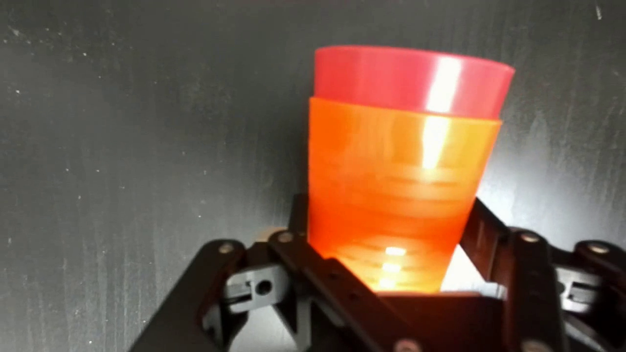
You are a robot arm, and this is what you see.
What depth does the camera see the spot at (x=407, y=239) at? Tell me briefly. Somewhere near 12.9 cm.
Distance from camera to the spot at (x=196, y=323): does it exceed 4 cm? Yes.
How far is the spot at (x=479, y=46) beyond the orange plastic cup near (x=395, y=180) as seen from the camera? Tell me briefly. Depth difference is 6.1 cm.
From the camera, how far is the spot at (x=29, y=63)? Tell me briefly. I'd estimate 18.5 cm.
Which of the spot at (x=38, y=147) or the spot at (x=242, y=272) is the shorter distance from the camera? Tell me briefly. The spot at (x=242, y=272) sits closer.
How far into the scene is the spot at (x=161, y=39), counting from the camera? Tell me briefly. Close to 18.3 cm.
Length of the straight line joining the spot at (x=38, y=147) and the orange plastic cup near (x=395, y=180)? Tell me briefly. About 18.7 cm apart.
